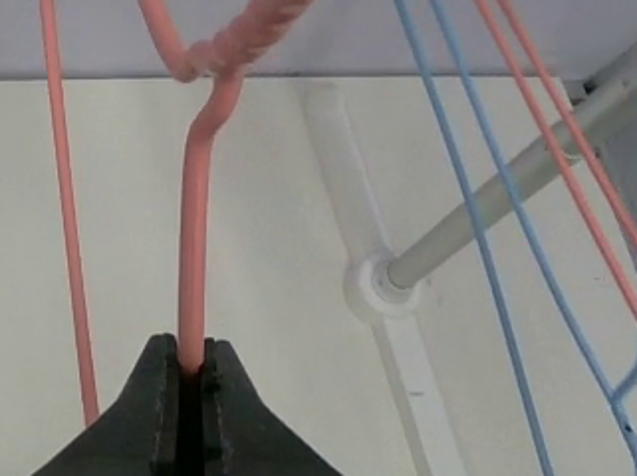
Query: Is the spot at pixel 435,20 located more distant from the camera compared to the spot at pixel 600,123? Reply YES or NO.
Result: YES
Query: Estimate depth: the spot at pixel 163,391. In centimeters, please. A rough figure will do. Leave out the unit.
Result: 11
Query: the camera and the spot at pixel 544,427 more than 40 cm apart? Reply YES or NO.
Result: YES
